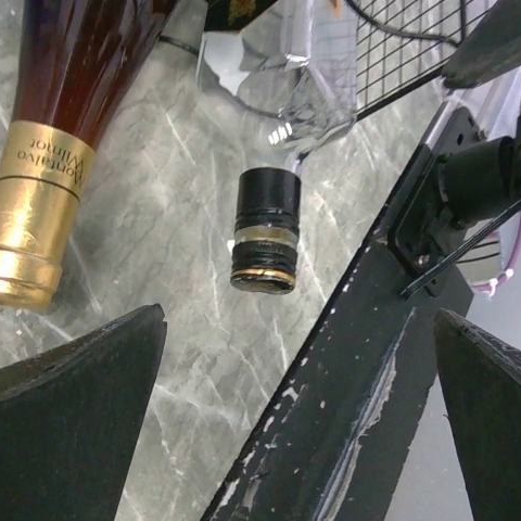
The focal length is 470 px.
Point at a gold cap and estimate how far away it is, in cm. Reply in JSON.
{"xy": [12, 266], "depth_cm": 15.3}
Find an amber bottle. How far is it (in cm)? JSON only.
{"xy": [89, 38], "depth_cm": 17.9}
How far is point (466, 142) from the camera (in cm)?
44.8
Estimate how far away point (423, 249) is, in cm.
37.3
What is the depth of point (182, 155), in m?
0.254
